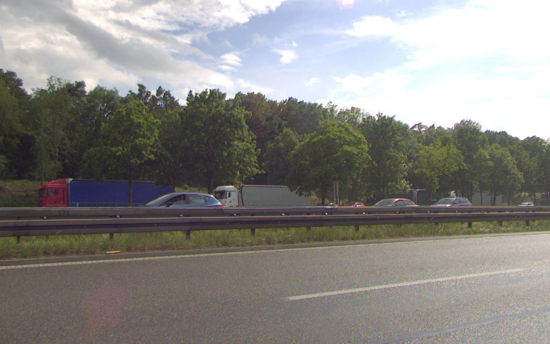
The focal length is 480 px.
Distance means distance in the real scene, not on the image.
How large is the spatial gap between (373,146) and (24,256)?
5543 cm

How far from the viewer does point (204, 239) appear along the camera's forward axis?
11400 mm

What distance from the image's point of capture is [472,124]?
76937mm

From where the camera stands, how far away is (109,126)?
1485 inches

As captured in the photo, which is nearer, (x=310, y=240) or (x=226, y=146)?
(x=310, y=240)

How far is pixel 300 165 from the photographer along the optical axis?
60275 mm

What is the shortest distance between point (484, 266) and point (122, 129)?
35148 mm

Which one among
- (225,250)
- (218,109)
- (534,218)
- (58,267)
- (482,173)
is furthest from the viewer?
(482,173)

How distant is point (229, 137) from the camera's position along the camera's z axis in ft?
142

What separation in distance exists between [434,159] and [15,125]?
6039 cm

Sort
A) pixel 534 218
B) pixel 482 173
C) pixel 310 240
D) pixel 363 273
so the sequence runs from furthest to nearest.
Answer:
pixel 482 173, pixel 534 218, pixel 310 240, pixel 363 273

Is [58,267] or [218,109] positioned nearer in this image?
[58,267]

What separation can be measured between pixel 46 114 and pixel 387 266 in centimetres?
6333

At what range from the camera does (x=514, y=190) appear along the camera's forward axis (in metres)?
74.4

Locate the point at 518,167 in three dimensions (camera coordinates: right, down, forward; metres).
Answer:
(38.59, -0.64, 83.19)

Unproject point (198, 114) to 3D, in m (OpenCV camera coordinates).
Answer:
(-6.82, -4.84, 41.72)

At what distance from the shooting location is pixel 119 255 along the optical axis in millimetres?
9027

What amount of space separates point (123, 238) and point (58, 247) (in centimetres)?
141

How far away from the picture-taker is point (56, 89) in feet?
229

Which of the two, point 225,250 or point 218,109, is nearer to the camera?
point 225,250

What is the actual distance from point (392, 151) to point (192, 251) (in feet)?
172

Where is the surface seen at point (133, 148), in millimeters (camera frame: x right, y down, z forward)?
(-11759, -1893, 38825)

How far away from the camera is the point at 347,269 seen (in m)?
8.66
